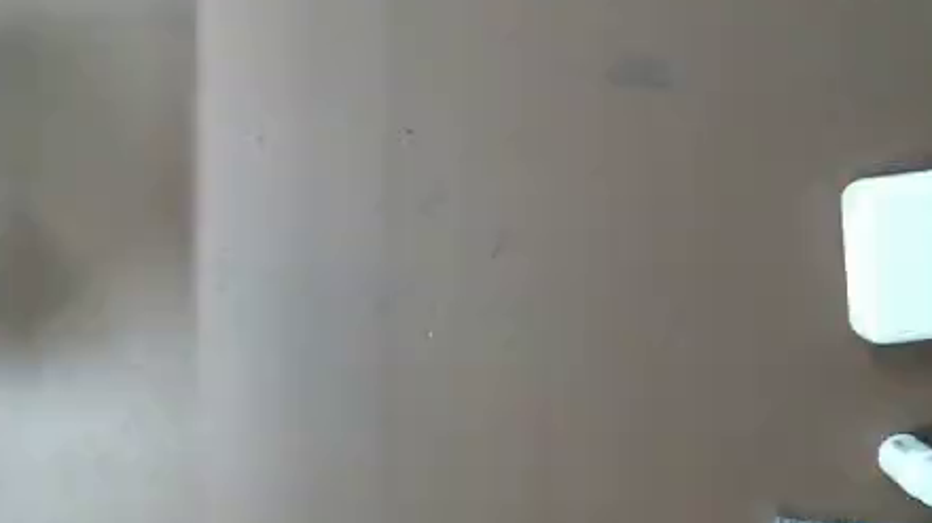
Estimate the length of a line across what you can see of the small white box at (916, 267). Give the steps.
Physical size ~ 10.5 cm
Opposite edges: (910, 174), (921, 338)
Apparent size = sqrt((921 - 910)**2 + (338 - 174)**2) = 164 px
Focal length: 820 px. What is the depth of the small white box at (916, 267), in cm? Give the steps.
Distance from the camera = focal length * physical size / apparent size = 820 * 10.5 / 164 = 52.5 cm
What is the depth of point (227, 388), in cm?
58.8
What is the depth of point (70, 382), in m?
0.594
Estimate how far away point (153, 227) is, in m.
0.574
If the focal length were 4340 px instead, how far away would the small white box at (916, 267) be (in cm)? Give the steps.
Distance from the camera = focal length * physical size / apparent size = 4340 * 10.5 / 164 = 277.9 cm
